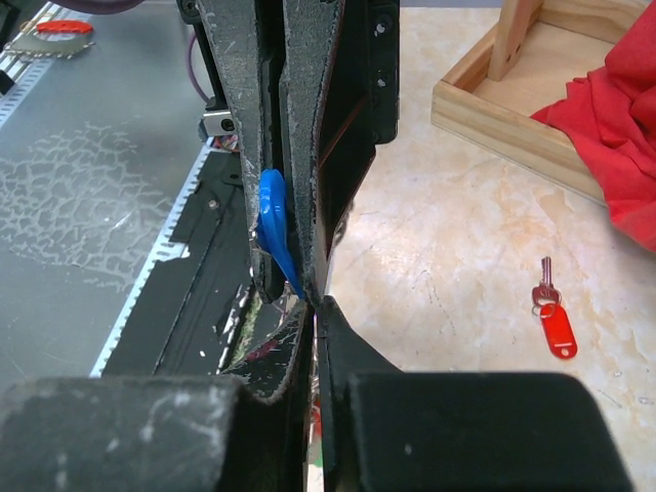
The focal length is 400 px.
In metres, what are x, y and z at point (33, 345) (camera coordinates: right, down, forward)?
(-0.304, 0.100, 0.409)

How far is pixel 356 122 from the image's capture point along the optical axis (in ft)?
0.474

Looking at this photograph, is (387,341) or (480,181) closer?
(387,341)

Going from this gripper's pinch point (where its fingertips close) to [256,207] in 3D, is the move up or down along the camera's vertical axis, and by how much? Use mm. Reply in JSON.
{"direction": "up", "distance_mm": 31}

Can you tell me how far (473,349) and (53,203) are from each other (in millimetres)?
514

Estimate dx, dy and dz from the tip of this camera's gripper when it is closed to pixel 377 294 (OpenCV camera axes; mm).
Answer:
(52, 23, 238)

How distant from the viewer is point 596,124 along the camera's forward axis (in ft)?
1.298

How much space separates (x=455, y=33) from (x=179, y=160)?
1.343ft

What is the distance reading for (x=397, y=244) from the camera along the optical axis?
0.410m

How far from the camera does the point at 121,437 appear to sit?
3.0 centimetres

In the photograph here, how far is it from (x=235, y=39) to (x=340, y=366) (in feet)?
0.282

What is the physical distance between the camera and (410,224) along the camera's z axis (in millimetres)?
418

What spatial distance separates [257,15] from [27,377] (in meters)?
0.446

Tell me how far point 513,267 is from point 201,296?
0.308m

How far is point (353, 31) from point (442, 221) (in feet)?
1.018

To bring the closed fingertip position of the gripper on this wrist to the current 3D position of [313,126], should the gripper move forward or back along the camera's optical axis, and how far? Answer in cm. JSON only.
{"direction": "back", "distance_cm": 4.7}

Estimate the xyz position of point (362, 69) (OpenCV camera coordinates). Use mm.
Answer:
(12, -61, 134)

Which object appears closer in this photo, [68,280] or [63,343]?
[63,343]

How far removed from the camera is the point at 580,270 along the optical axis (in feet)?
1.209

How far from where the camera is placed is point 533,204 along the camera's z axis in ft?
1.336

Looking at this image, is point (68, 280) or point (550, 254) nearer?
point (550, 254)

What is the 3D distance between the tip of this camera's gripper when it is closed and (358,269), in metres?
0.257

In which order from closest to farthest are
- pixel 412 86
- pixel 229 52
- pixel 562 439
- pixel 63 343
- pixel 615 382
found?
1. pixel 562 439
2. pixel 229 52
3. pixel 615 382
4. pixel 63 343
5. pixel 412 86

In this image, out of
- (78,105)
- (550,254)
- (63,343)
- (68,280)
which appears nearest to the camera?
(550,254)

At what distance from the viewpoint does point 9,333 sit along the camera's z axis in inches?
16.54

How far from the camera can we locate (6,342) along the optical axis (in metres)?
0.415

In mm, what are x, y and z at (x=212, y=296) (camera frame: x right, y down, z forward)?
(-118, 48, 410)
